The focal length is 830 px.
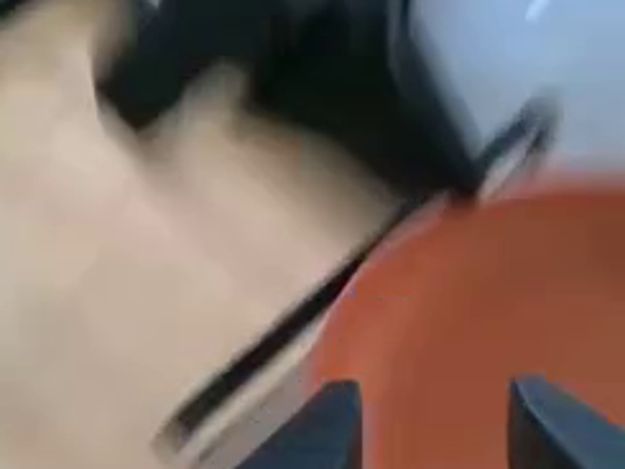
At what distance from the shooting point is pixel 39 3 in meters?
0.680

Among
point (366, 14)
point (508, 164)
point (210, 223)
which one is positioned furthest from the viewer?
point (210, 223)

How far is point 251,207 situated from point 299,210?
1.28 inches

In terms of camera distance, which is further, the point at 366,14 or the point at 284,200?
the point at 284,200

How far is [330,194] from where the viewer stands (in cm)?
55.8

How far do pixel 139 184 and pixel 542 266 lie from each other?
342mm

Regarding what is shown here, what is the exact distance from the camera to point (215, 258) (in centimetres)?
53.7

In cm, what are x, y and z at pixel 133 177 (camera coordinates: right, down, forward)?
(-12.2, -3.9, 57.8)

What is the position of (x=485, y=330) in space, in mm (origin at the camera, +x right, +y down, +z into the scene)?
(64, 35, 302)

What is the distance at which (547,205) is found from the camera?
0.302 m

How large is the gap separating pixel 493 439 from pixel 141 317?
28.7cm

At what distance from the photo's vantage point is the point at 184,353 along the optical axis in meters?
0.502

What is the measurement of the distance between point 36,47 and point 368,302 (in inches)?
17.89

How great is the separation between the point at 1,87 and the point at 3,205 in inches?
4.31

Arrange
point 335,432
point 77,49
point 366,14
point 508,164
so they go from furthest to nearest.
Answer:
point 77,49
point 508,164
point 366,14
point 335,432

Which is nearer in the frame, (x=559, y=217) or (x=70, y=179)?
(x=559, y=217)

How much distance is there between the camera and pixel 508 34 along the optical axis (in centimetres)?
183.7

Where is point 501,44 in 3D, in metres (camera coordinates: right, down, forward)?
(0.419, -0.418, 1.824)

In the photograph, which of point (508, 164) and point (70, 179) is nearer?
point (508, 164)

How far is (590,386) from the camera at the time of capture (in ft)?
0.938

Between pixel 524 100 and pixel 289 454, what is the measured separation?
1.737 meters

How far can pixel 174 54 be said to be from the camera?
7.41 inches

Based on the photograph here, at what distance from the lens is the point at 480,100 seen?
1739mm
